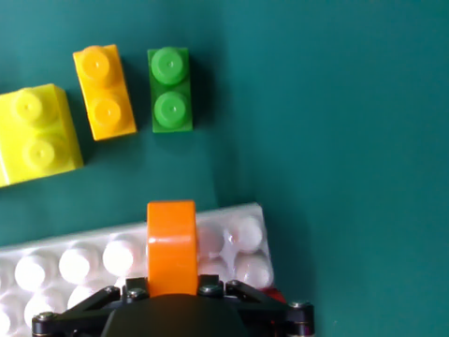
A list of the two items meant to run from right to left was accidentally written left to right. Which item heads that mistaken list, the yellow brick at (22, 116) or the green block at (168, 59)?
the yellow brick
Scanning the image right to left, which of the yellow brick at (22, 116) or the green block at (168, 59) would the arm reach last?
the yellow brick
